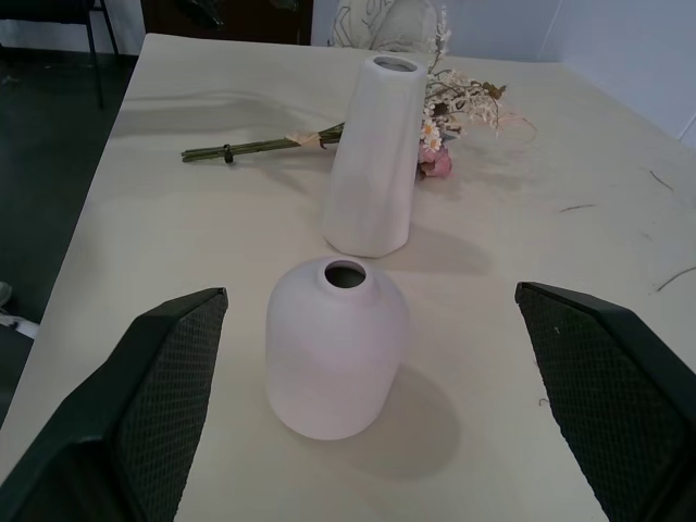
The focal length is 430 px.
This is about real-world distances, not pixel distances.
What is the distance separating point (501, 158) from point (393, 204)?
0.263 meters

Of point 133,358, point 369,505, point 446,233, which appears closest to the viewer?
point 133,358

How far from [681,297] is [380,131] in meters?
0.311

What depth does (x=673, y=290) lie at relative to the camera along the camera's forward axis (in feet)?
1.250

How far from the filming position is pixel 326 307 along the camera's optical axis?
194mm

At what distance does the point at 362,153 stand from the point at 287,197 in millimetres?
117

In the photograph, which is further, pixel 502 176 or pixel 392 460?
pixel 502 176

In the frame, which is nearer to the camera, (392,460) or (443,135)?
(392,460)

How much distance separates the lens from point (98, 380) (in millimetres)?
62

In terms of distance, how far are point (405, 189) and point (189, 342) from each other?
268 mm

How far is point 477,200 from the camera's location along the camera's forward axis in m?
0.445

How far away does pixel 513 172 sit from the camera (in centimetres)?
50.2

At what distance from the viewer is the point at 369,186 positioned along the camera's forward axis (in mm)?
318

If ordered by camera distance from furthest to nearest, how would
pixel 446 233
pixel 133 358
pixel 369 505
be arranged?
pixel 446 233 → pixel 369 505 → pixel 133 358

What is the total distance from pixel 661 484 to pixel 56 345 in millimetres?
302

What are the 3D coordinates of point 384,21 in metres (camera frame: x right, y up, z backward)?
(0.135, 0.745, -1.333)

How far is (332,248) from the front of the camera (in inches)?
14.25

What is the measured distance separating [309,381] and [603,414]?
15.2 cm

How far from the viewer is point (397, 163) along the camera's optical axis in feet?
1.017

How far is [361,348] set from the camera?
0.193 metres

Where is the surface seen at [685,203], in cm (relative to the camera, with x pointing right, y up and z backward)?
(41.1, 6.7, -50.7)

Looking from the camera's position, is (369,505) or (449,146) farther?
(449,146)

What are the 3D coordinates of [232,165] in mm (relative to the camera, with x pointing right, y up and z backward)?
(-109, 94, -429)
